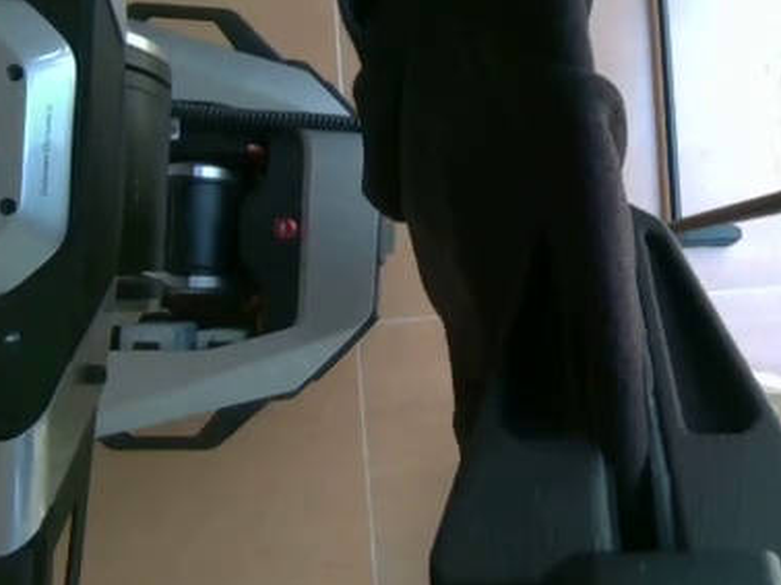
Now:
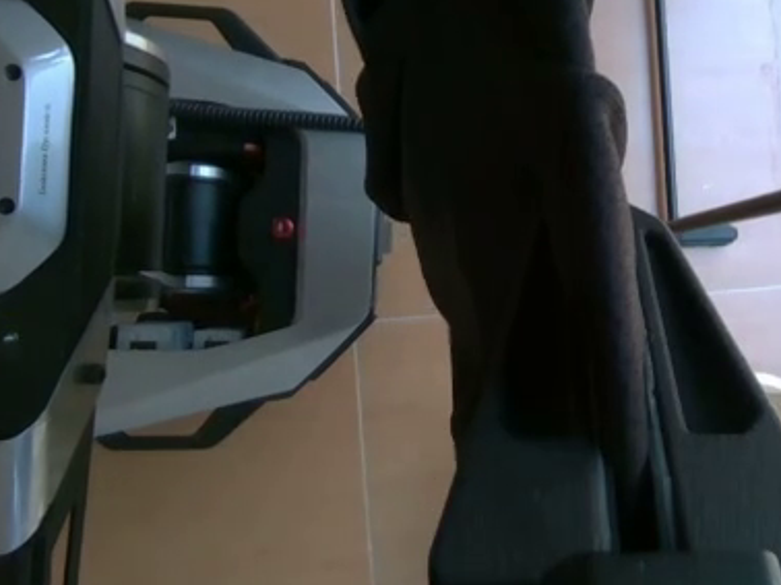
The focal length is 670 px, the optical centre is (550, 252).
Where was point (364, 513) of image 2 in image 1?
[367, 514]
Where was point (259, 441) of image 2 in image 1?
[262, 441]
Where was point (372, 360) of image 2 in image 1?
[375, 361]
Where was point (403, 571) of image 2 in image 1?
[405, 572]
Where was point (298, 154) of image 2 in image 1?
[301, 154]
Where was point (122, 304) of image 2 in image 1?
[124, 305]
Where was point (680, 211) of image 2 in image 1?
[683, 212]
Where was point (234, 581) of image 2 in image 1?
[237, 582]
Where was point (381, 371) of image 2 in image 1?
[384, 371]
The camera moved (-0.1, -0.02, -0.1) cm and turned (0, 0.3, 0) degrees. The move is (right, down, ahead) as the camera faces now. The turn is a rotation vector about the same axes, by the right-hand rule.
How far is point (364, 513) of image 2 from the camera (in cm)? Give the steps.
Same point in image 1: (367, 514)
Lens distortion: small
Corrected for the turn = (367, 514) rotated by (0, -0.3, 0) degrees = (363, 514)
Parallax in x = 363 - 364 = -1 px, too small to triangulate
Depth ≈ 112.5 cm
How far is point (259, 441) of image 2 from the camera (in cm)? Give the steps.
Same point in image 1: (262, 441)
Lens distortion: small
Corrected for the turn = (262, 441) rotated by (0, -0.3, 0) degrees = (258, 441)
Parallax in x = 258 - 259 = -1 px, too small to triangulate
Depth ≈ 110.5 cm
